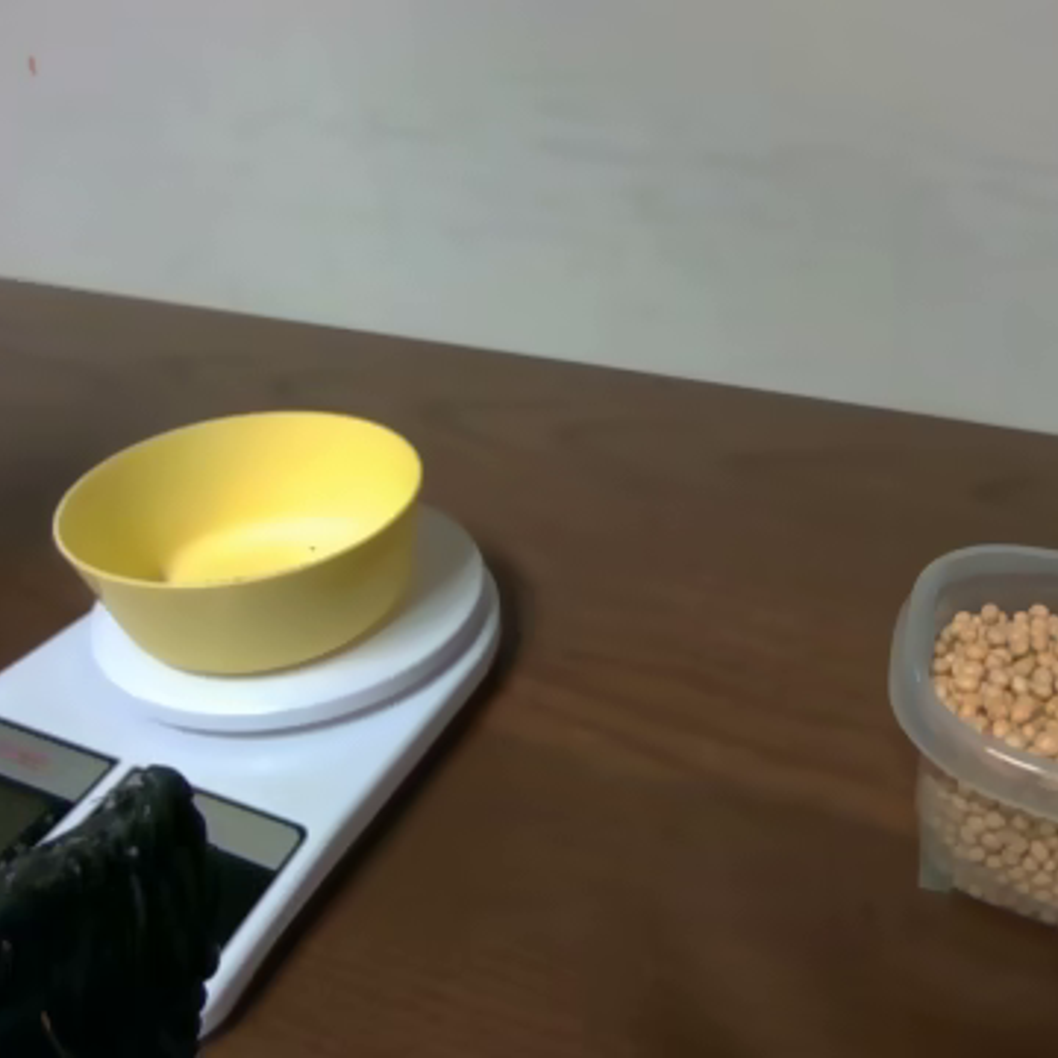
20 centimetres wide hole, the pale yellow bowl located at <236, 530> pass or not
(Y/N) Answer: Y
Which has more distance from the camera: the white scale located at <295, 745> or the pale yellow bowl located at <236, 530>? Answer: the pale yellow bowl
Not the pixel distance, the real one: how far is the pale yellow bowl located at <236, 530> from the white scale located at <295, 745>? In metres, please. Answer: 0.103 metres
